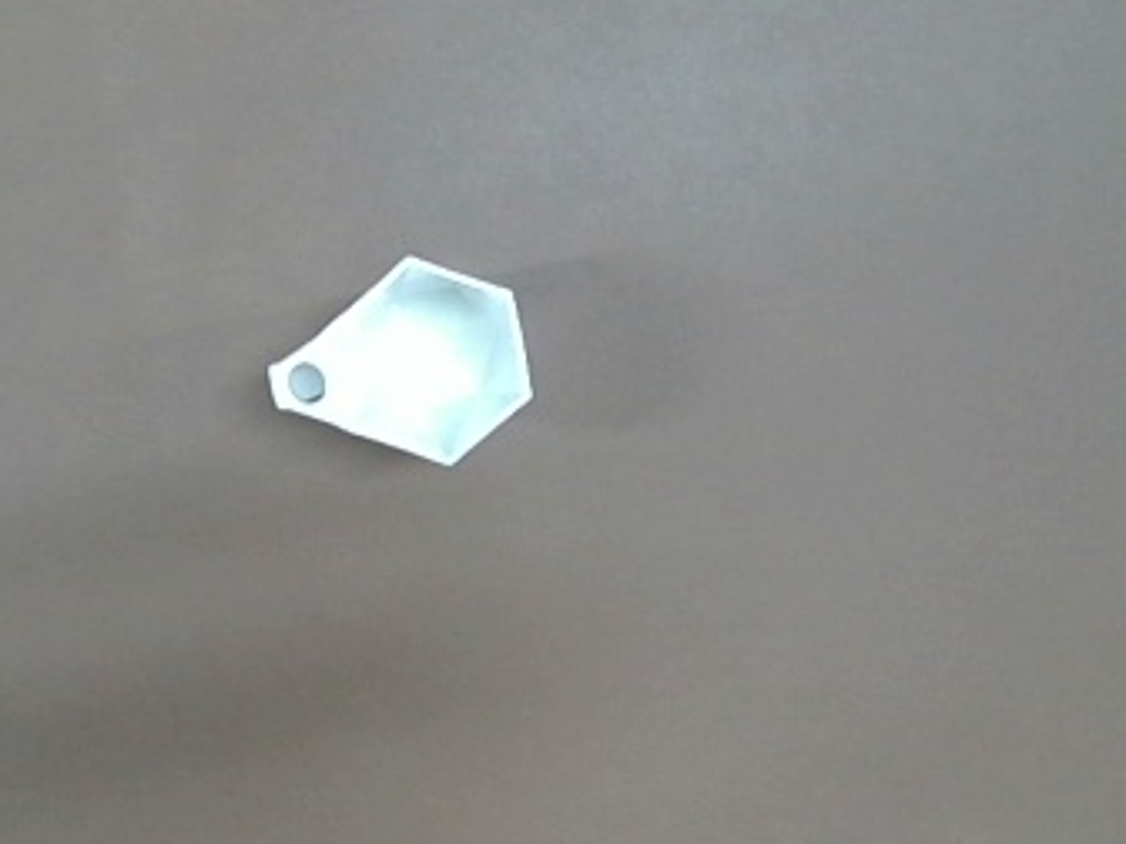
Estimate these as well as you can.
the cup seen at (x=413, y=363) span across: 10 centimeters
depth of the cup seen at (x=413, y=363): 62 centimeters
